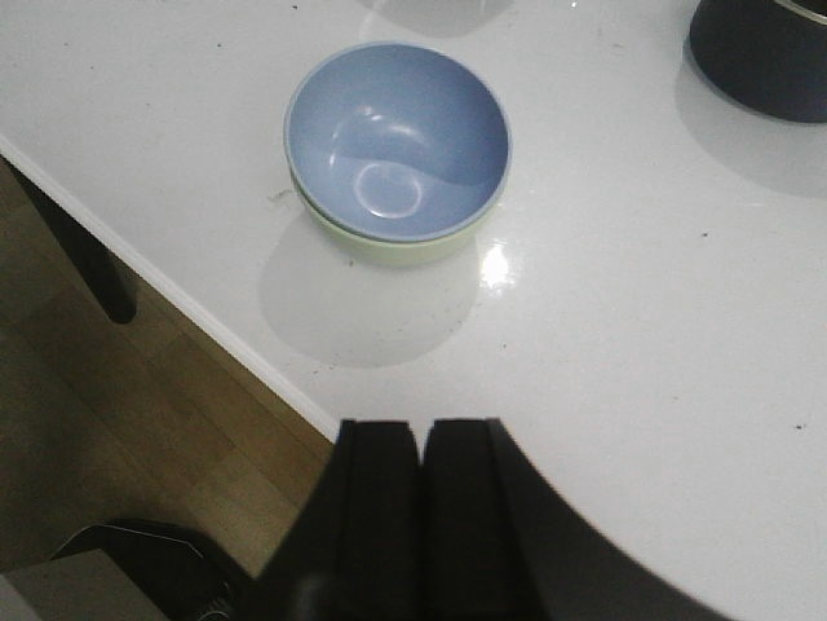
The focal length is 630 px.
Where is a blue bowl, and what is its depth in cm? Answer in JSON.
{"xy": [397, 135], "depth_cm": 43.2}
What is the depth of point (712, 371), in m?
0.389
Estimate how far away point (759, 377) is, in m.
0.389
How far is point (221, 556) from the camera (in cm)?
101.5
